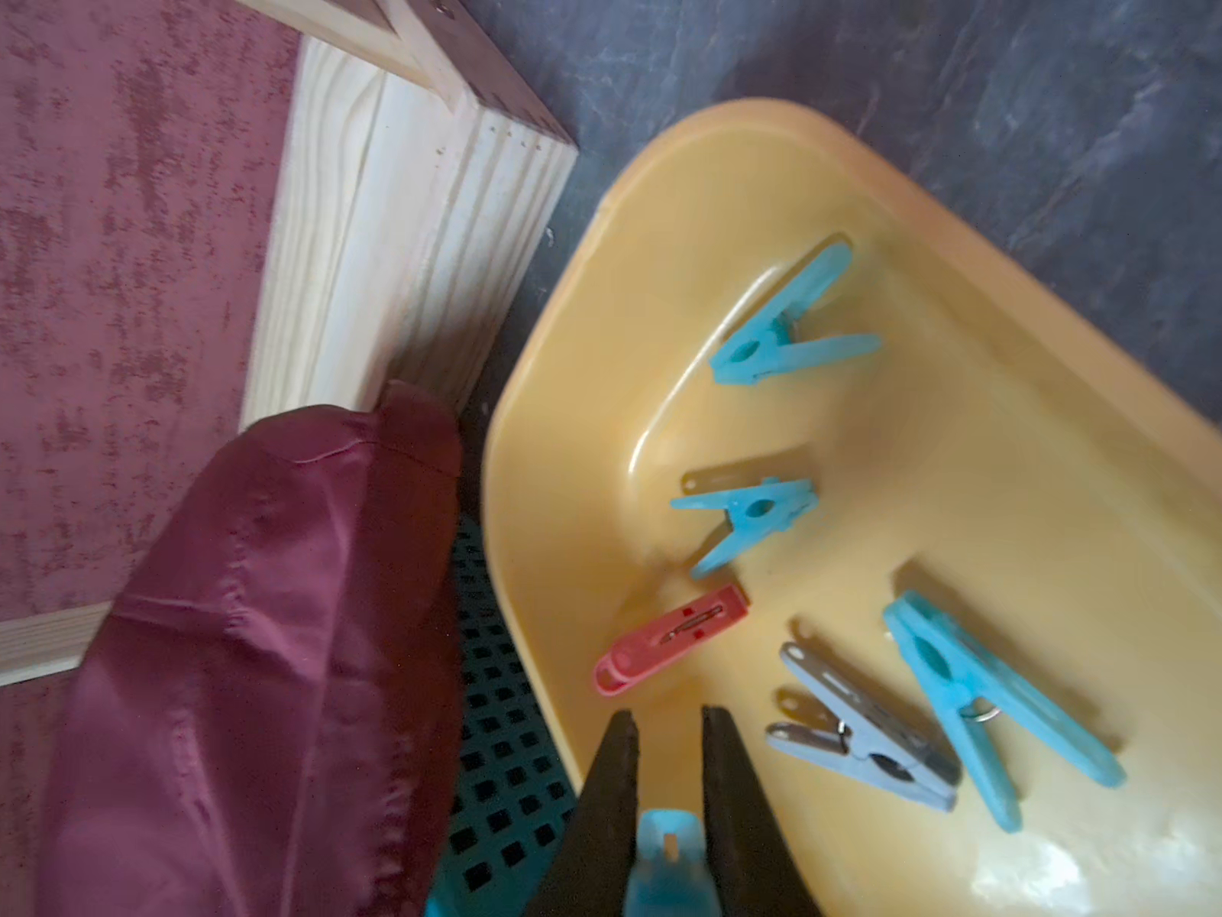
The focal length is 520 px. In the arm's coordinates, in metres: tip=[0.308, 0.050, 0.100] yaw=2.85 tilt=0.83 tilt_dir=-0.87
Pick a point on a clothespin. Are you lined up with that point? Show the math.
Clothespin: pixel (667, 860)
Spot straight below the gripper: (860, 615)
Offset right in the image ≈ 0.018 m (measured parallel to the ground, though from here the point appears left of the landing spot)
Offset up in the image ≈ -0.001 m
Image right, in the arm's axes = (cos(yaw), sin(yaw)) = (cos(2.85), sin(2.85)) = (-0.958, 0.287)
Image up, in the arm's axes = (-sin(yaw), cos(yaw)) = (-0.287, -0.958)
Move = offset right × image right + offset up × image up = 0.018 × (-0.958, 0.287) + (-0.001) × (-0.287, -0.958) = (-0.017, 0.006) m
Target = tip + move = (0.308, 0.050) + (-0.017, 0.006) = (0.291, 0.056) m
Distance to move = √((-0.017)² + 0.006²) = 0.018 m
Lined up (within 0.02 m)? 0.018 < 0.02, so yes
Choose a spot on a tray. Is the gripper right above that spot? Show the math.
Tray: pixel (1130, 516)
Spot straight below the gripper: (860, 615)
Offset right in the image ≈ 0.061 m
Offset up in the image ≈ 0.035 m
Image right, in the arm's axes = (cos(yaw), sin(yaw)) = (cos(2.85), sin(2.85)) = (-0.958, 0.287)
Image up, in the arm's axes = (-sin(yaw), cos(yaw)) = (-0.287, -0.958)
Move = offset right × image right + offset up × image up = 0.061 × (-0.958, 0.287) + 0.035 × (-0.287, -0.958) = (-0.068, -0.016) m
Target = tip + move = (0.308, 0.050) + (-0.068, -0.016) = (0.240, 0.034) m
Distance to move = √((-0.068)² + (-0.016)²) = 0.070 m
Lined up (within 0.02 m)? 0.070 ≥ 0.02, so no
